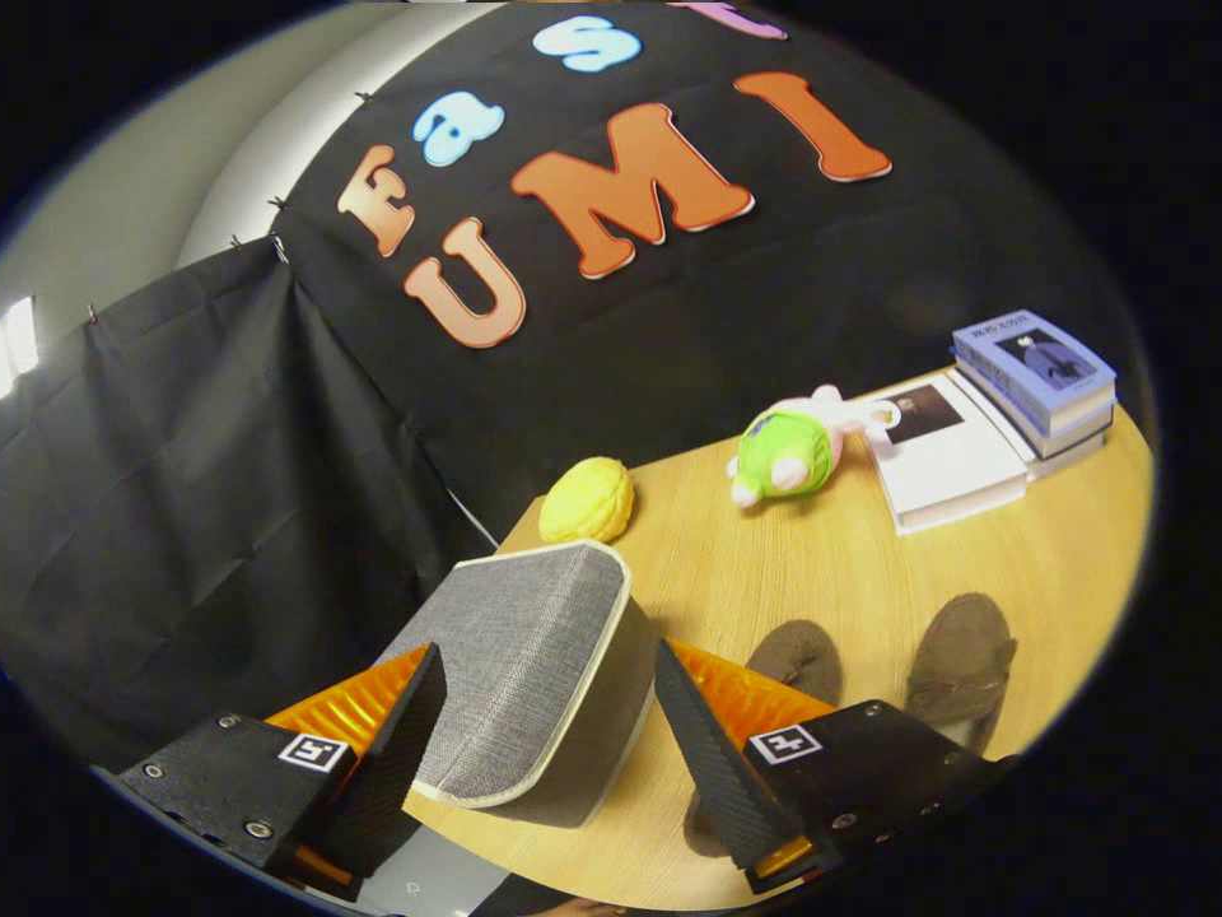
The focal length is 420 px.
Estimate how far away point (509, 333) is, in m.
0.86
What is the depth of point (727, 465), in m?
0.63
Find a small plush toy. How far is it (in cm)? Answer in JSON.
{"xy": [788, 450], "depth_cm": 39.9}
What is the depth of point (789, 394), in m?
0.65
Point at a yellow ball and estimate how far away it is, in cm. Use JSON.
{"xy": [584, 511], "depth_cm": 60.3}
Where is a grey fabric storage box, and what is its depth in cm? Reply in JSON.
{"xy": [533, 622], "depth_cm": 27.0}
